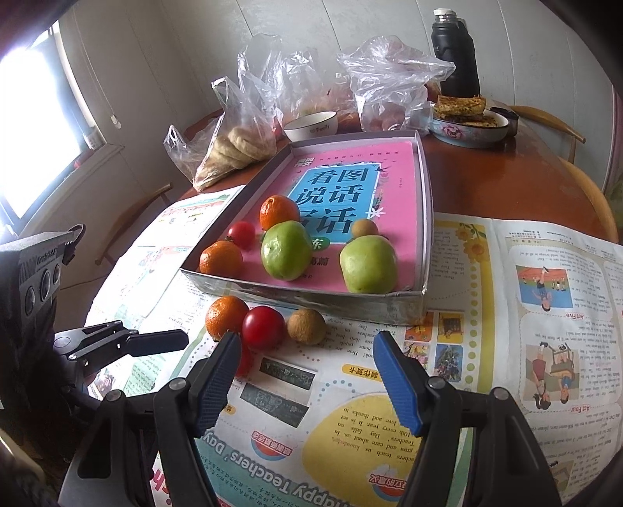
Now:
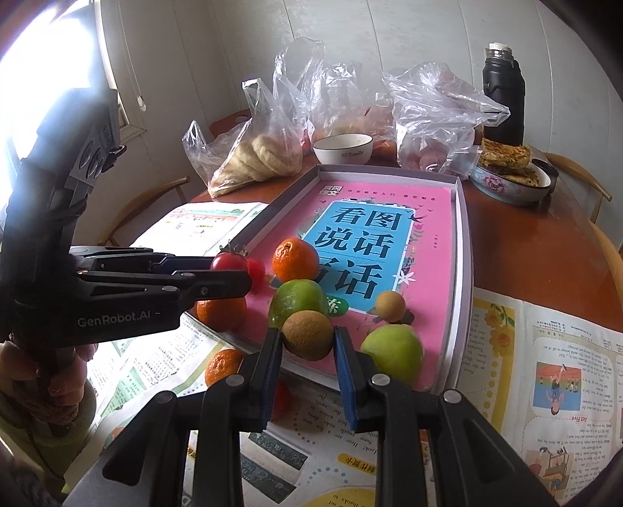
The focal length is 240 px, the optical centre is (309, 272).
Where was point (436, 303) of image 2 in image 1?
[406, 226]
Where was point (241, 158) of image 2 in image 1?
[220, 150]
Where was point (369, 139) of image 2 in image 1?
[333, 113]
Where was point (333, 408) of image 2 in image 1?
[330, 325]
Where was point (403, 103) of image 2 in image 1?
[358, 76]
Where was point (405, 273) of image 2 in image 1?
[376, 209]
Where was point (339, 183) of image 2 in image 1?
[311, 155]
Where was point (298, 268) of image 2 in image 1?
[282, 218]
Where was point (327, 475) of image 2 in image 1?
[335, 389]
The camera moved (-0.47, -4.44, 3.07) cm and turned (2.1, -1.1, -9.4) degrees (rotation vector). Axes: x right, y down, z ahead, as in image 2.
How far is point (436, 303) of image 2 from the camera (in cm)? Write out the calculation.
In image 1: (406, 226)
Lens distortion: too large to triangulate
Depth by eye ≈ 17.6 cm
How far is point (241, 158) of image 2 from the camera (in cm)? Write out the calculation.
In image 1: (220, 150)
Lens distortion: too large to triangulate
Depth by eye ≈ 42.0 cm
